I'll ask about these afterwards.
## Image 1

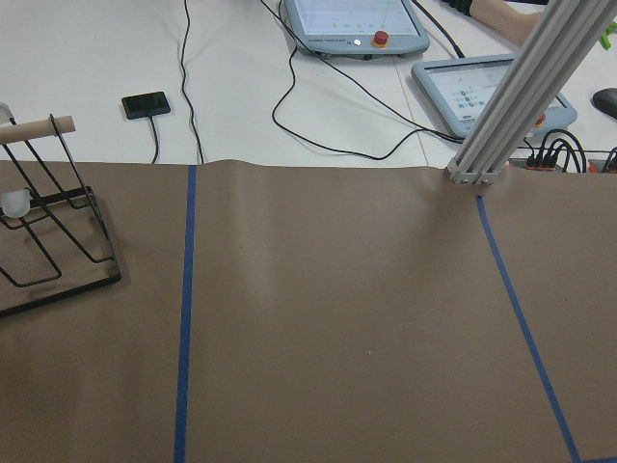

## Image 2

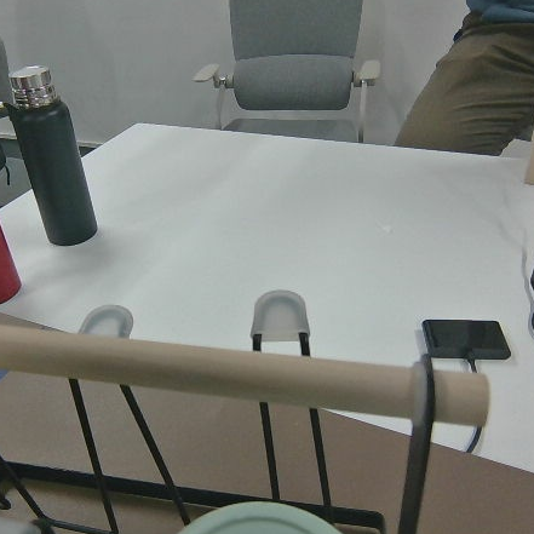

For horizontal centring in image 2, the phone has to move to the left.
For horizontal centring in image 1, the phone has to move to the right.
